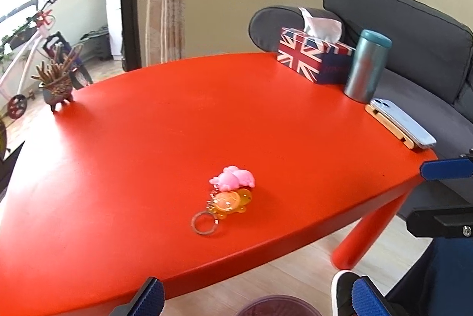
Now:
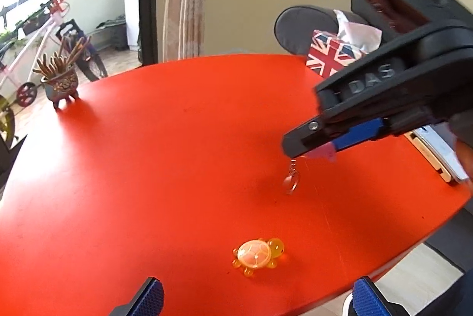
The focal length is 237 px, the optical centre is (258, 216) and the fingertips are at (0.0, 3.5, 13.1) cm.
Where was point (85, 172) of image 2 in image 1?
[83, 160]
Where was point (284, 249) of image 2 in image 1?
[252, 197]
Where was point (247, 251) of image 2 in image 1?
[220, 198]
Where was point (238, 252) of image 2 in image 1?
[214, 201]
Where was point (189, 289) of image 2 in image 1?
[178, 248]
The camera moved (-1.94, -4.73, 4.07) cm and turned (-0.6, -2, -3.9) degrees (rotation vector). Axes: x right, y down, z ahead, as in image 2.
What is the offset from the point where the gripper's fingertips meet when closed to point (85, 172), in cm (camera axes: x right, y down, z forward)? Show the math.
In image 1: (83, 160)
Lens distortion: too large to triangulate
Estimated depth ≈ 22.2 cm
Right of the camera ≈ -20.4 cm
Down from the camera ≈ -5.1 cm
From the fingertips = (right, down, depth) − fingertips = (-20.4, -5.1, 22.2) − (0.0, 3.5, 13.1) = (-20.4, -8.6, 9.1) cm
Between the fingers? no
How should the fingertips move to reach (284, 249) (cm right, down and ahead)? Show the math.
In image 1: (252, 197)
Lens distortion: small
Without the rotation = (252, 197) rotated by (0.6, 2, 3.9) degrees = (262, 194)
Parallax in y = 194 − 249 = -55 px
Pixels from centre = 194 − 216 = -22 px
Depth = (focal length × move down − pixels from centre × move ahead) ÷ parallax = (237 × (-4.73) − (-22) × 4.07) ÷ (-55) = (-1121.01 − (-89.54)) ÷ (-55) = -1031.47 ÷ (-55) = 18.8 cm
Right of the camera = (x − centre x) × depth ÷ focal length = (284 − 258) × 18.8 ÷ 237 = 2.1 cm
Down from the camera = (y − centre y) × depth ÷ focal length = (249 − 216) × 18.8 ÷ 237 = 2.6 cm
From the fingertips = (right, down, depth) − fingertips = (2.1, 2.6, 18.8) − (0.0, 3.5, 13.1) = (2.1, -0.9, 5.7) cm
Between the fingers? no
